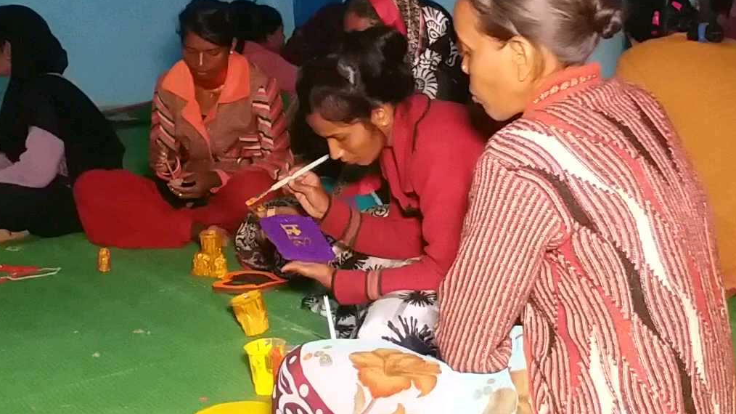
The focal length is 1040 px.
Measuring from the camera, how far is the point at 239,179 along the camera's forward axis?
3540 mm

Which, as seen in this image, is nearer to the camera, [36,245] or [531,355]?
[531,355]

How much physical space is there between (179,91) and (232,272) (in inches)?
32.0

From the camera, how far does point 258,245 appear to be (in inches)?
123

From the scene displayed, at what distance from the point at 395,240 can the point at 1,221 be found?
1.98 metres

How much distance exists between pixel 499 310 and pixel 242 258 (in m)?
1.94

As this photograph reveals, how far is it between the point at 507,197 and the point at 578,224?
0.09 metres

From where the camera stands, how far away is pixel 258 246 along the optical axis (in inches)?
123

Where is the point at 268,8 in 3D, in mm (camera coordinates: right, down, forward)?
(-549, -1105, 5766)

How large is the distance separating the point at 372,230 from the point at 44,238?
189 centimetres

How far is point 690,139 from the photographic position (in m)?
2.44

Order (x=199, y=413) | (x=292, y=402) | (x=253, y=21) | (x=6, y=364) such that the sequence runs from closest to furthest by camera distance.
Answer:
(x=292, y=402) → (x=199, y=413) → (x=6, y=364) → (x=253, y=21)

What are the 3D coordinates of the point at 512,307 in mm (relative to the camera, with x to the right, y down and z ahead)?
(183, 126, 1304)

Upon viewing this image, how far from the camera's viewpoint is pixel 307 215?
2.74m

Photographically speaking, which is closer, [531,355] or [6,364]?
[531,355]

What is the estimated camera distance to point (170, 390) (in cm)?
225

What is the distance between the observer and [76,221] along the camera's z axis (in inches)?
157

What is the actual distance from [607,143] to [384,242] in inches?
50.1

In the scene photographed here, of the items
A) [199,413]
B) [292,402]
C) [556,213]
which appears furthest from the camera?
[199,413]

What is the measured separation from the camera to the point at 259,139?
3.64 m

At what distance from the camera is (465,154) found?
7.06 ft

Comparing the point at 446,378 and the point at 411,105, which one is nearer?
the point at 446,378

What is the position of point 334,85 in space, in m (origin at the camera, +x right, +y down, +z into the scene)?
(-0.07, -0.27, 2.31)
